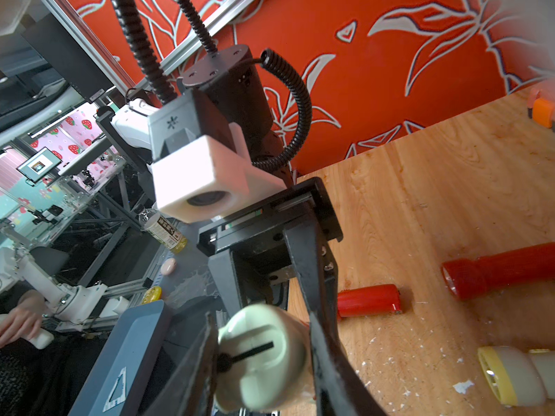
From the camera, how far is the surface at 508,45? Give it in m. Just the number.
0.508

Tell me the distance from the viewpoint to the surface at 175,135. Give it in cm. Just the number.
9.6

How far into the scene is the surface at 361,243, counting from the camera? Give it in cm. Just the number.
46.1

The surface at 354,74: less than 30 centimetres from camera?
no

